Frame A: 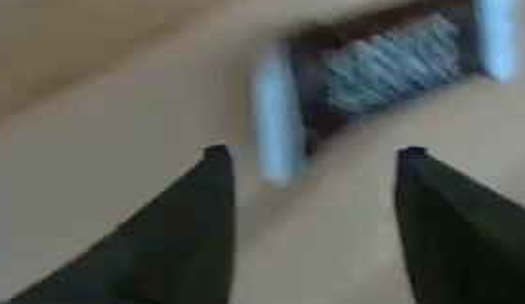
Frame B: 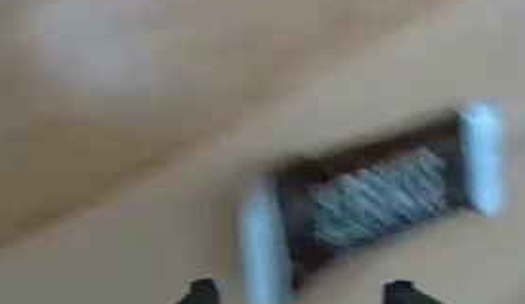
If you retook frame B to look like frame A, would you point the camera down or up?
Down.
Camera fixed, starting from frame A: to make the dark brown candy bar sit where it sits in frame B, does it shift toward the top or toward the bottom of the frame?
Toward the bottom.
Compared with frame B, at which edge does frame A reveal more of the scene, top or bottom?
Bottom.
